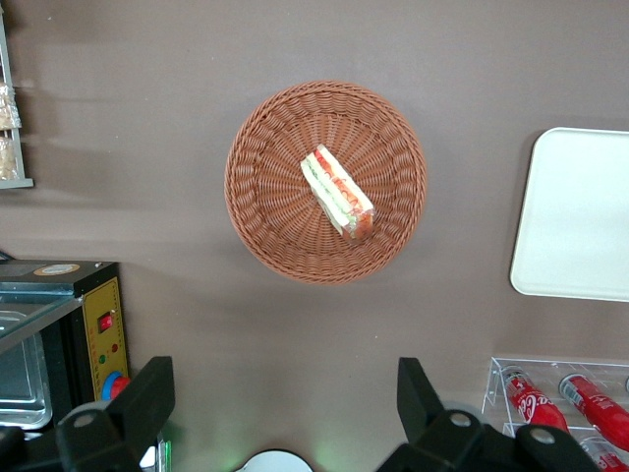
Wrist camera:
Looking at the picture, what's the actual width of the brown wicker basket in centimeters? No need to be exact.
29
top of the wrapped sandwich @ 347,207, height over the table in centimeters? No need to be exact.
14
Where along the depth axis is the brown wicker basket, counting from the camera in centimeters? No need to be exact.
61
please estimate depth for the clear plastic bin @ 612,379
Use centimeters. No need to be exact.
65
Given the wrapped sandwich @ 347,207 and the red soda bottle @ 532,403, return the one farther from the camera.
red soda bottle
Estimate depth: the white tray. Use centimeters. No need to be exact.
61
